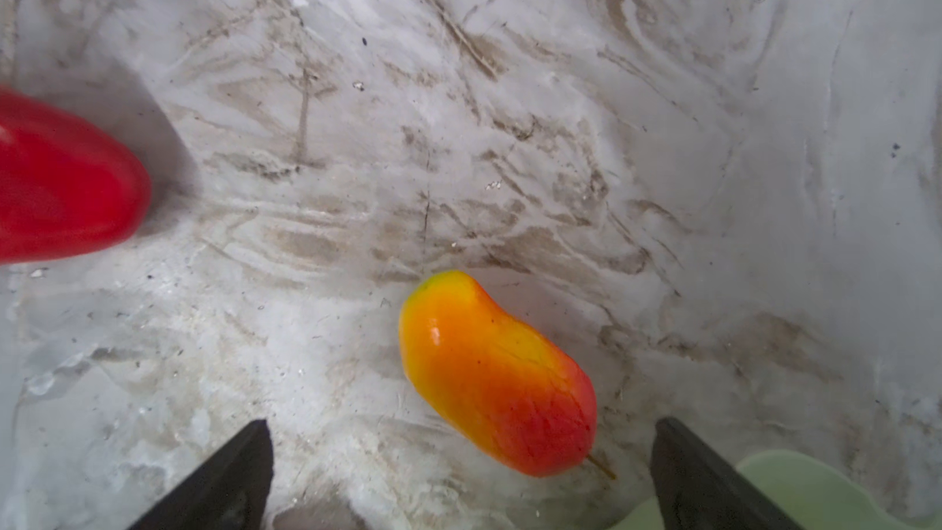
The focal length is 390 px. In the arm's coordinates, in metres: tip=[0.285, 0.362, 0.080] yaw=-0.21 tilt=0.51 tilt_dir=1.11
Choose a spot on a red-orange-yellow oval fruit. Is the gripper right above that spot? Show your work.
Red-orange-yellow oval fruit: pixel (493, 376)
Spot straight below the gripper: (448, 396)
Gap right in the image ≈ 0.014 m
Gap up in the image ≈ 0.006 m
Image right, in the arm's axes = (cos(yaw), sin(yaw)) = (cos(-0.21), sin(-0.21)) = (0.978, -0.208)
Image up, in the arm's axes = (-sin(yaw), cos(yaw)) = (0.208, 0.978)
Move = gap right × image right + gap up × image up = 0.014 × (0.978, -0.208) + 0.006 × (0.208, 0.978) = (0.015, 0.003) m
Goal = tip + move = (0.285, 0.362) + (0.015, 0.003) = (0.300, 0.365) m
Length of the move = √(0.015² + 0.003²) = 0.015 m
Lined up (within 0.02 m)? 0.015 < 0.02, so yes
